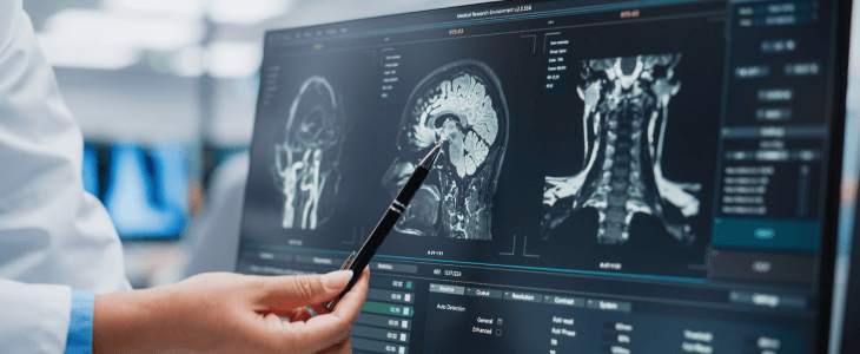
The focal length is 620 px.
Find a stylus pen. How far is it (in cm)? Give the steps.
Pixel: (385, 223)
Edges: (328, 309), (441, 143)
Size in the image = √((441 − 328)² + (309 − 143)²) = 201 px
Real size ≈ 13.0 cm
Distance = focal length × real size / size in the image = 620 × 13.0 / 201 = 40.1 cm
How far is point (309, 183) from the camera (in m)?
0.49
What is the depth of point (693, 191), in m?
0.35
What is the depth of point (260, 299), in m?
0.39
